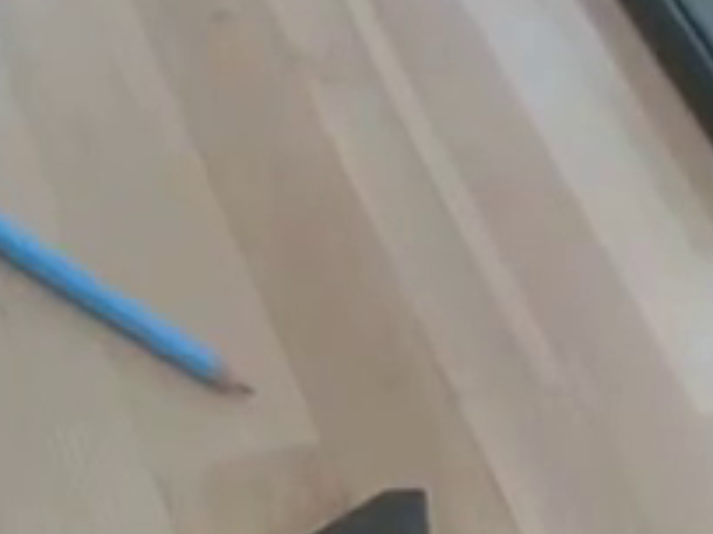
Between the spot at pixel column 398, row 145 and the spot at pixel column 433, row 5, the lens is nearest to the spot at pixel column 398, row 145.
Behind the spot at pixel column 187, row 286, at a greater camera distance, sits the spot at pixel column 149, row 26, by 6.2 cm.
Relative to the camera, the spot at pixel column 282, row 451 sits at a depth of 30.9 cm.
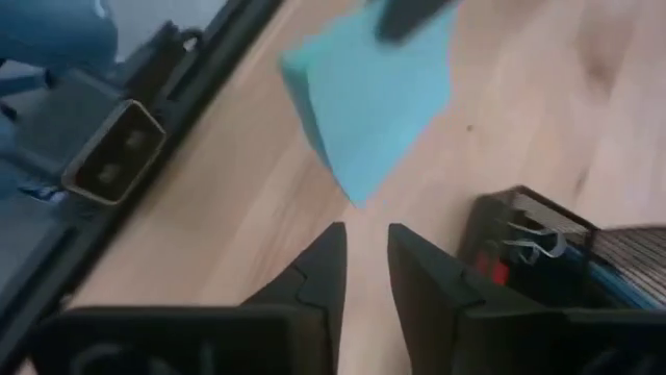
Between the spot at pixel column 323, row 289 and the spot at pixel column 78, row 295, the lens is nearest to the spot at pixel column 323, row 289.
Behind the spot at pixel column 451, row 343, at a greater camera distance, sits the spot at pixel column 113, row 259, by 10.5 cm.
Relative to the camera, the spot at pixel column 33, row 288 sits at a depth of 15.6 cm.
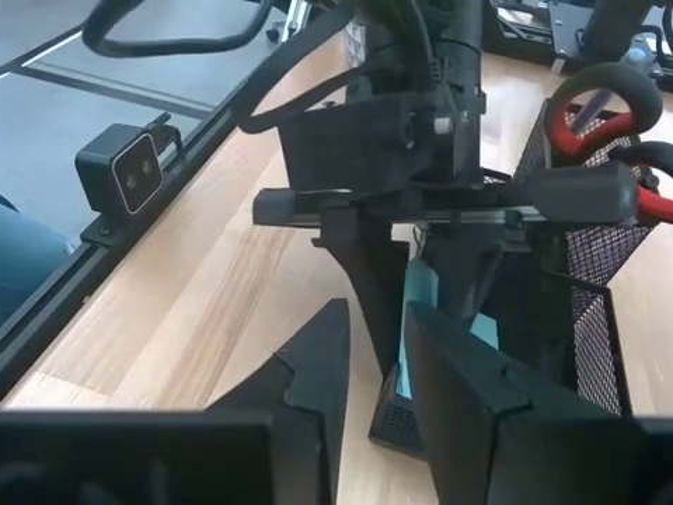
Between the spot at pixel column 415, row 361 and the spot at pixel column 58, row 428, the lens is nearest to the spot at pixel column 58, row 428.
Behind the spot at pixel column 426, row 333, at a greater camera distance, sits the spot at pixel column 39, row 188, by 141.0 cm.
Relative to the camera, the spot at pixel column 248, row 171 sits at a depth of 36.9 cm.
